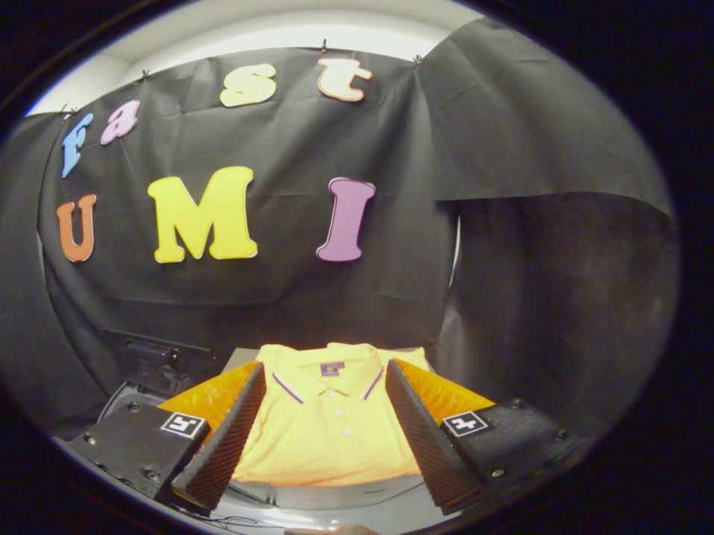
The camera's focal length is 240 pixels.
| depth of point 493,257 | 58 centimetres |
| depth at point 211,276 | 64 centimetres |
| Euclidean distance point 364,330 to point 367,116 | 82 centimetres |
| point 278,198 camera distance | 62 centimetres |
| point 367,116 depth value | 60 centimetres |
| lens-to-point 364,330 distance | 82 centimetres |
